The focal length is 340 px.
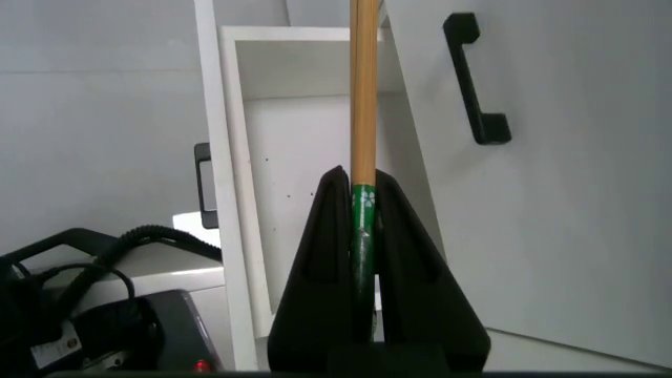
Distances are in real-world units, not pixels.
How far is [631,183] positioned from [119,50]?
1008 mm

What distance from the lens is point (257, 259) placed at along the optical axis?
1.056 ft

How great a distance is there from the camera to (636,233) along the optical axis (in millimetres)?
168

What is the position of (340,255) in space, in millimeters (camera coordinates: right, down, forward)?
(2, 17, 86)

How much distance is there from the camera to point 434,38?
12.04 inches

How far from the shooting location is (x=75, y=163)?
2.528ft

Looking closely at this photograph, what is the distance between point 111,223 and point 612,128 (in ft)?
2.86

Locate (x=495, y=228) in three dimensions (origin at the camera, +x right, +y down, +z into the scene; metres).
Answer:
(0.126, 0.030, 0.263)

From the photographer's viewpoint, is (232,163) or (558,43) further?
(232,163)

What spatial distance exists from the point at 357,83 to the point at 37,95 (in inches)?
39.08

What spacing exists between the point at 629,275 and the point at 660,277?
0.044ft

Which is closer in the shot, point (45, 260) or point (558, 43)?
point (558, 43)

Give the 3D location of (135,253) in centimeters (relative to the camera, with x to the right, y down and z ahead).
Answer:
(-31.9, 10.4, 55.3)

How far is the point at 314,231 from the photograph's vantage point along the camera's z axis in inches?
3.67

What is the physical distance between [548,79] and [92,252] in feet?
2.05

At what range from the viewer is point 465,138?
282mm

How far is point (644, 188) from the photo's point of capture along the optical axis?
163 millimetres

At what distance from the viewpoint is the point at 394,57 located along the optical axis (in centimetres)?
44.1

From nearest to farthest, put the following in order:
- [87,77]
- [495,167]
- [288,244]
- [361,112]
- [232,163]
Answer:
[361,112], [495,167], [232,163], [288,244], [87,77]

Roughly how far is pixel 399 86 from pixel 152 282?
0.49m

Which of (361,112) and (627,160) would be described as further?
(627,160)

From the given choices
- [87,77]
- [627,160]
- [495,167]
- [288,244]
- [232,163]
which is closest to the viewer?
[627,160]

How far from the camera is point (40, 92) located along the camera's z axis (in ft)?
2.59
